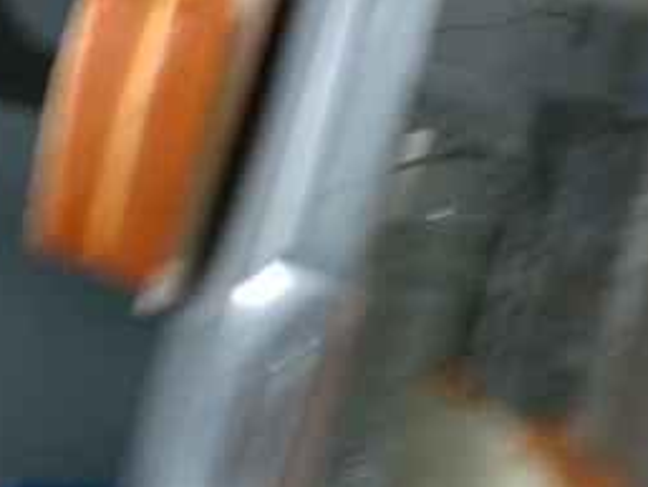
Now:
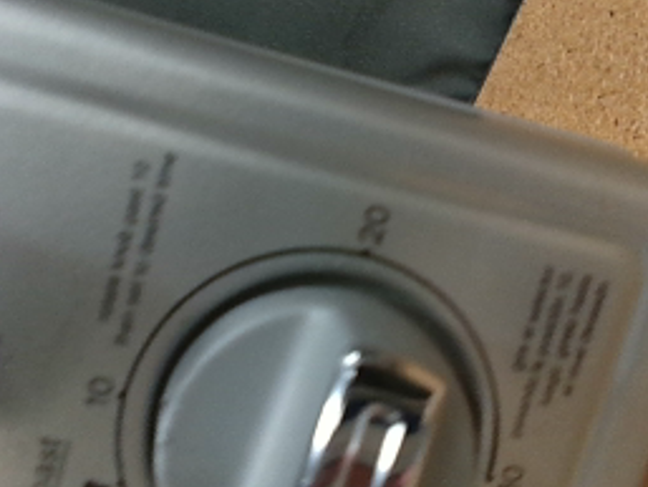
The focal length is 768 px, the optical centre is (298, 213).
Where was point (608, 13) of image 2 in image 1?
out of view
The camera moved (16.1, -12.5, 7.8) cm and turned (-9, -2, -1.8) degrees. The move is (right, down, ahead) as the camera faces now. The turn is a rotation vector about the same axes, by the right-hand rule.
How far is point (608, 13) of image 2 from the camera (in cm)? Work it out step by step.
In image 1: out of view, so can't triangulate
Depth by eye ≈ 26.1 cm
